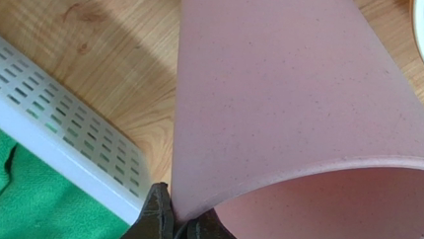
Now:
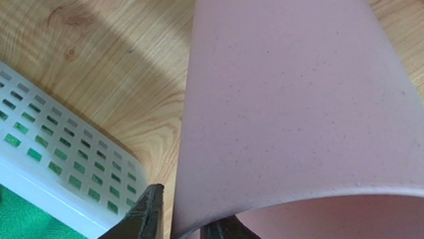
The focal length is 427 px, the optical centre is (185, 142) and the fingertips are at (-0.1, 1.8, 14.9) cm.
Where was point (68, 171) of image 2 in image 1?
[79, 146]
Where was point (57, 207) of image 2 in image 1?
[76, 172]
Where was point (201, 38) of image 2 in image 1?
[189, 28]
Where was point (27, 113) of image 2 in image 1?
[43, 95]
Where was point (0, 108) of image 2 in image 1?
[20, 87]
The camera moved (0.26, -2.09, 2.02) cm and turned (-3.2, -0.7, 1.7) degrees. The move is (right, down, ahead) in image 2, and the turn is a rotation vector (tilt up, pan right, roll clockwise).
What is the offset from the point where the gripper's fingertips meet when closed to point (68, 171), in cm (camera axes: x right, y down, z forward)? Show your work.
Match in image 1: (79, 146)
Lens distortion: small
Corrected for the turn = (79, 146) rotated by (3.2, 0.7, -1.7) degrees = (84, 125)
Shift in y = 125 - 171 = -46 px
Pixels from centre = 125 - 142 = -17 px
Depth = (focal length × move down - pixels from centre × move ahead) / shift = (427 × (-2.09) - (-17) × 2.02) / (-46) = (-892.43 - (-34.34)) / (-46) = -858.09 / (-46) = 18.7 cm
Right of the camera = (x - centre x) × depth / focal length = (68 - 185) × 18.7 / 427 = -5.1 cm
Down from the camera = (y - centre y) × depth / focal length = (171 - 142) × 18.7 / 427 = 1.3 cm
From the fingertips = (right, down, depth) - fingertips = (-5.1, 1.3, 18.7) - (-0.1, 1.8, 14.9) = (-5.0, -0.5, 3.8) cm
Is that point where the fingertips would close? no
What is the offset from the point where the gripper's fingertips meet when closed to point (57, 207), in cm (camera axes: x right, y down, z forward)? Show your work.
Match in image 1: (76, 172)
Lens distortion: small
Corrected for the turn = (76, 172) rotated by (3.2, 0.7, -1.7) degrees = (82, 151)
Shift in y = 151 - 207 = -56 px
Pixels from centre = 151 - 142 = 9 px
Depth = (focal length × move down - pixels from centre × move ahead) / shift = (427 × (-2.09) - 9 × 2.02) / (-56) = (-892.43 - 18.18) / (-56) = -910.61 / (-56) = 16.3 cm
Right of the camera = (x - centre x) × depth / focal length = (57 - 185) × 16.3 / 427 = -4.9 cm
Down from the camera = (y - centre y) × depth / focal length = (207 - 142) × 16.3 / 427 = 2.5 cm
From the fingertips = (right, down, depth) - fingertips = (-4.9, 2.5, 16.3) - (-0.1, 1.8, 14.9) = (-4.8, 0.7, 1.4) cm
Is that point where the fingertips would close? maybe
